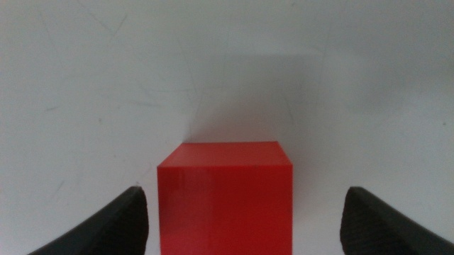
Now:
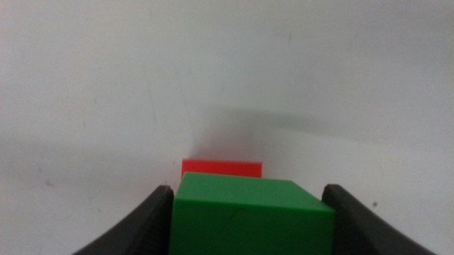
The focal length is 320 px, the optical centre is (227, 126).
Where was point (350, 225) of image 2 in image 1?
on the gripper
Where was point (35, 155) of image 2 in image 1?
out of view
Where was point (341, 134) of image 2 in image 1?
out of view
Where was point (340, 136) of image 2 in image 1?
out of view
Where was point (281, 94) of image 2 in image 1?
out of view
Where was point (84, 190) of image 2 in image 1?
out of view
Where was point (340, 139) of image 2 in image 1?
out of view
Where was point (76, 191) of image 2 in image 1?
out of view
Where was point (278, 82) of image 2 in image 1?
out of view
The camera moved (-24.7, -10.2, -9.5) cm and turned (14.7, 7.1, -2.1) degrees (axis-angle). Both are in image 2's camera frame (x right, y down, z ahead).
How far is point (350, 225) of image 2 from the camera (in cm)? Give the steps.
Same point in image 1: it moves with the camera, so can't triangulate
Estimated depth ≈ 9.1 cm
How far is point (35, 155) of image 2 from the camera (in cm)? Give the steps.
Same point in image 1: out of view, so can't triangulate
Estimated depth ≈ 23.2 cm
